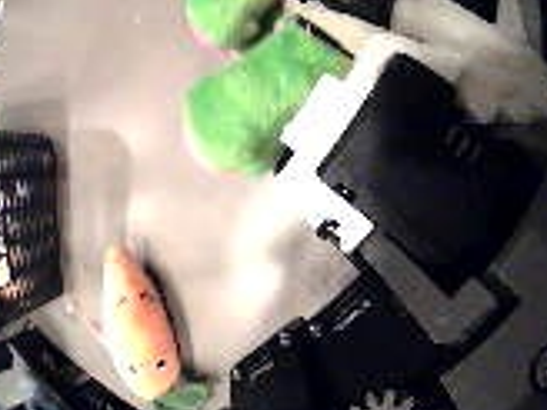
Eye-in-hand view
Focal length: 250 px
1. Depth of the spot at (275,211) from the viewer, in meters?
0.179 m.
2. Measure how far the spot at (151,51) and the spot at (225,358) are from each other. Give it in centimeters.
29.8 cm.
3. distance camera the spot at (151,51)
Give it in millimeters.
187 mm.
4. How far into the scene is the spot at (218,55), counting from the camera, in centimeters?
17.1 cm.
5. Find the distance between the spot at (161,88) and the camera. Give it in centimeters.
19.0 cm.
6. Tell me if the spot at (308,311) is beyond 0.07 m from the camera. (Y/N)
Y.
